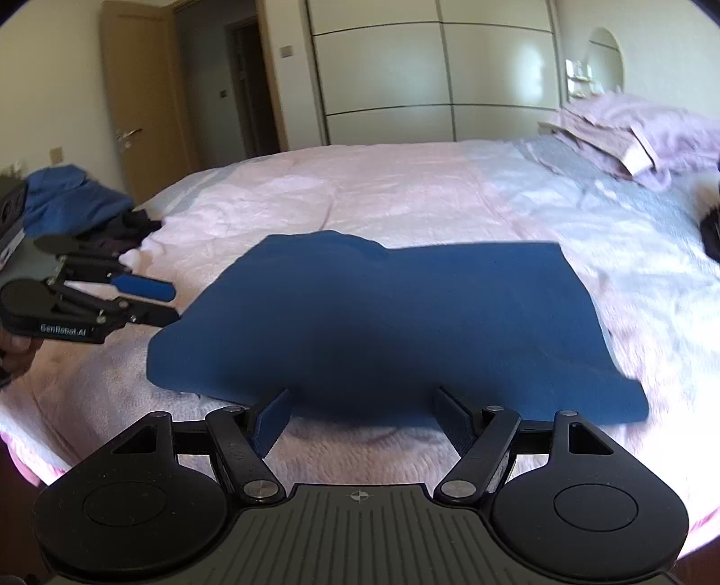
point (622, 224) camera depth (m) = 0.36
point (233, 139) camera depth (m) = 3.02
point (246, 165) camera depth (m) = 1.19
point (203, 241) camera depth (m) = 0.56
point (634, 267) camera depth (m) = 0.27
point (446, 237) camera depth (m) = 0.40
